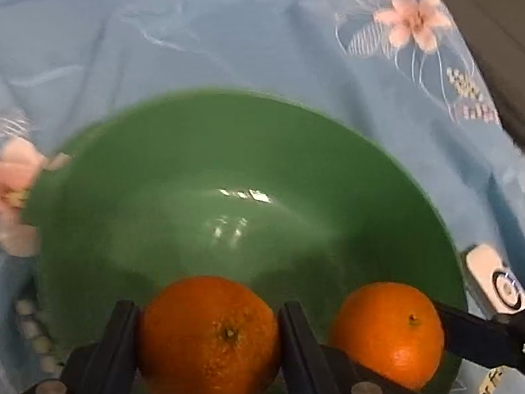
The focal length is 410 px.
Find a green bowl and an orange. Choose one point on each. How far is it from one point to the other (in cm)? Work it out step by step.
Green bowl: at (255, 190), depth ≈ 27.3 cm
Orange: at (206, 335), depth ≈ 9.5 cm
Offset in the image plane ≈ 5.2 cm
Depth offset = 27.3 - 9.5 = 17.8 cm
Total distance = √(offset in the image plane² + depth offset²) = √(5.2² + 17.8²) = 18.5 cm
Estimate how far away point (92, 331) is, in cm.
17.4
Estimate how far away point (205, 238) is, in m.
0.254
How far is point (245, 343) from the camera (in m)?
0.096
